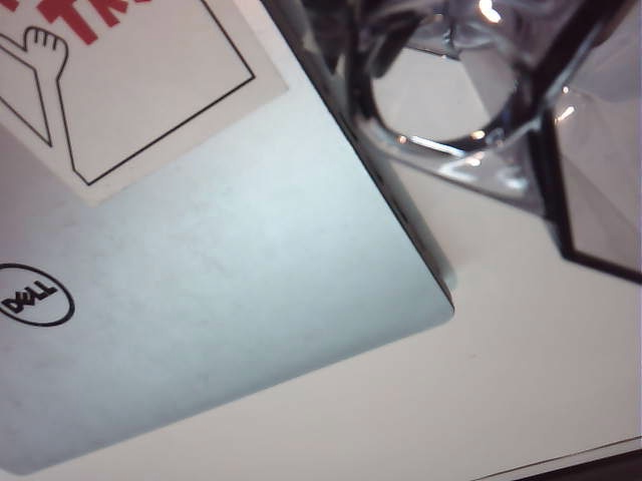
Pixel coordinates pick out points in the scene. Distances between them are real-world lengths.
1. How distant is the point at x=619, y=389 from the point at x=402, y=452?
143 mm
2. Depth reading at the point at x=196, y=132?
156 mm
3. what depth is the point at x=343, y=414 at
295 mm
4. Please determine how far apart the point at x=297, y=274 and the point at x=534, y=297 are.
122 mm
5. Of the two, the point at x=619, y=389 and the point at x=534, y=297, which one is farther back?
the point at x=619, y=389
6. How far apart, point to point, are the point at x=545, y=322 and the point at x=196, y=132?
196 mm
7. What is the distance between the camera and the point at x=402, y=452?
321 mm
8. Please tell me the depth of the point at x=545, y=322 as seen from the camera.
237 mm
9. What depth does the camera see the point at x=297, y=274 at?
194 mm
